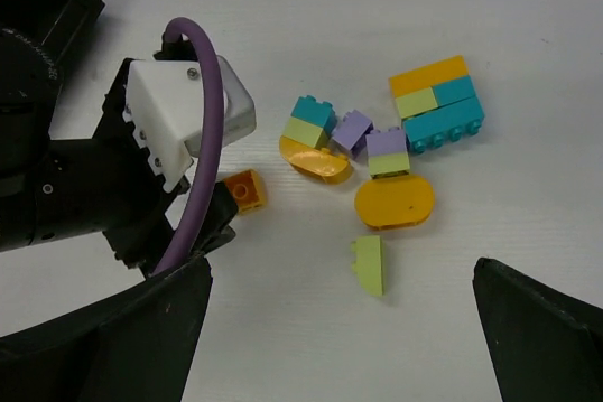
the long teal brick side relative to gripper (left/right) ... right
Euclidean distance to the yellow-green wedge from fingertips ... 199 mm
